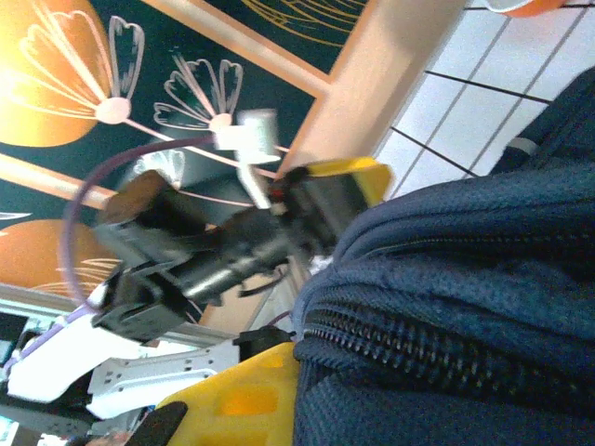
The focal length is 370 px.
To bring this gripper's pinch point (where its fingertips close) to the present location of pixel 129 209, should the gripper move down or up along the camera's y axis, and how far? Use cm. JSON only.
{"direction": "up", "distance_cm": 4.7}

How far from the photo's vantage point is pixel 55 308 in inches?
27.82

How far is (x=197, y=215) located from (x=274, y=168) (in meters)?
0.421

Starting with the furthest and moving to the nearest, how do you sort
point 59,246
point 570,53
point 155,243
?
point 59,246
point 570,53
point 155,243

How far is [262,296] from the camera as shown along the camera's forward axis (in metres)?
0.837

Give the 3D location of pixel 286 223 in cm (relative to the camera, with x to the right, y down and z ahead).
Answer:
(-0.8, -0.3, 27.9)

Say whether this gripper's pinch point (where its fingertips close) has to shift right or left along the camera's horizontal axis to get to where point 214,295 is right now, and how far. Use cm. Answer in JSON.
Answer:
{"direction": "left", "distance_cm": 7.3}

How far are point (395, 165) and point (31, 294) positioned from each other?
71.5 cm

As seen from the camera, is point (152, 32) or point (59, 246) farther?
point (59, 246)

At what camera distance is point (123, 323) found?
1.043ft

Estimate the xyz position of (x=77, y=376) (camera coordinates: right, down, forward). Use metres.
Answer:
(-0.236, 0.161, 0.390)

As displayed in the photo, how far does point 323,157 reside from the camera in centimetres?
71.4

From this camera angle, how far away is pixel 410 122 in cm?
57.9

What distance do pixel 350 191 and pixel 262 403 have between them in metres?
0.211

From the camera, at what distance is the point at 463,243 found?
6.4 cm

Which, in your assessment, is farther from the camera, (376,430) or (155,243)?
(155,243)

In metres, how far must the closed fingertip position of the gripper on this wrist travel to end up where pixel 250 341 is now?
0.410

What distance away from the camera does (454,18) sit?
0.566 metres

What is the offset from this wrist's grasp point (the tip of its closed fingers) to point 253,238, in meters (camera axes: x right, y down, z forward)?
(-0.037, -0.025, 0.197)

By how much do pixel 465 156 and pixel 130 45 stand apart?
1.659 ft

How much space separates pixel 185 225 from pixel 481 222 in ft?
0.810

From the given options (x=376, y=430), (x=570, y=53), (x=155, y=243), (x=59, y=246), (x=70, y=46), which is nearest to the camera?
(x=376, y=430)

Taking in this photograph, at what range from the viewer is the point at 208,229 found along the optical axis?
0.303 metres

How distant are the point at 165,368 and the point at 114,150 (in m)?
0.377

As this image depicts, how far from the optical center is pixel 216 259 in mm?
297

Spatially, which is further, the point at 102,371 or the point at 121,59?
the point at 121,59

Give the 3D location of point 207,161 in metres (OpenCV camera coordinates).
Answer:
(-0.162, -0.119, 0.663)
